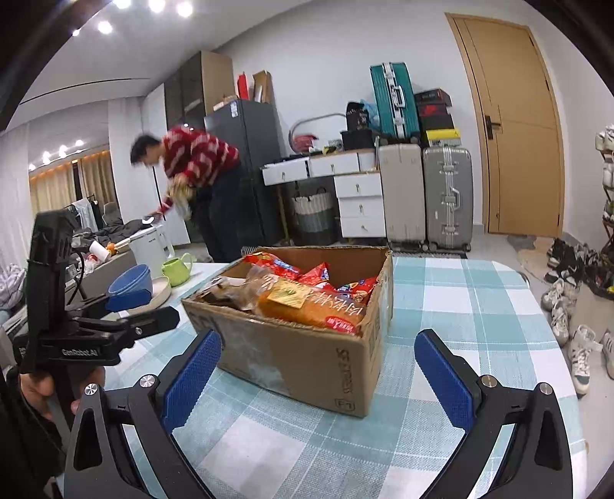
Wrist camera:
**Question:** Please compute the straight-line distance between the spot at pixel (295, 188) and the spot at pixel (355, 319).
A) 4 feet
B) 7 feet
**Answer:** B

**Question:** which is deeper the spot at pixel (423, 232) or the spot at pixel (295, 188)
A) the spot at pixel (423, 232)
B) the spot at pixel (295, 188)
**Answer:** B

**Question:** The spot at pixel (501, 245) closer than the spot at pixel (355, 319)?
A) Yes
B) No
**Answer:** B

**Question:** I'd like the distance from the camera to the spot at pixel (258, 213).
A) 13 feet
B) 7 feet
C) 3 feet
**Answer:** B

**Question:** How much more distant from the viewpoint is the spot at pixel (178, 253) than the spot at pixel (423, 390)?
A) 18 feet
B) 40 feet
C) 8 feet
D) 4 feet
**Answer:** C

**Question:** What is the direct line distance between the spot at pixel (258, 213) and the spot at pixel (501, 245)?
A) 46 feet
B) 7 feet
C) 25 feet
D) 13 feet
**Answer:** B

